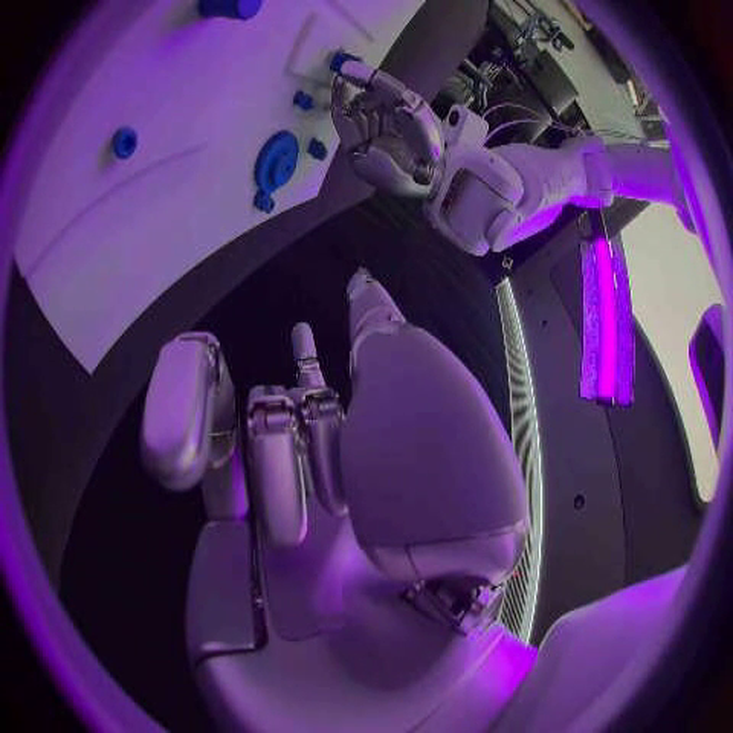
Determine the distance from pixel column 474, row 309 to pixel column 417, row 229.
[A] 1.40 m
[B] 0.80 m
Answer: B
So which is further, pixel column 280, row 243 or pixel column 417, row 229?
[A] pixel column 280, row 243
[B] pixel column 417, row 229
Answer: B
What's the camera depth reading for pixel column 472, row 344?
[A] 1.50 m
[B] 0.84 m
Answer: A
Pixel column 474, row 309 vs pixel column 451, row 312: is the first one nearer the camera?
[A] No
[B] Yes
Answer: A
